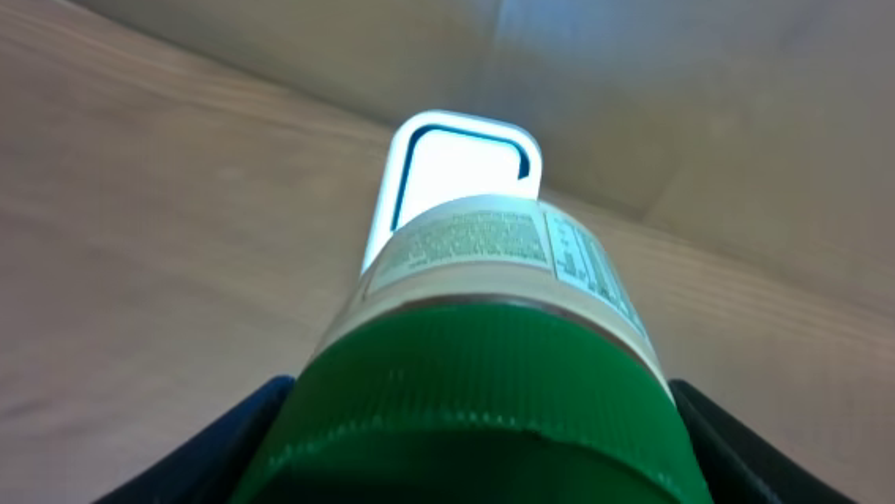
Q: To get the tool pointing straight at the green ribbed cap, which way do I go and by how much, in m?
A: left 0.001 meters and up 0.026 meters
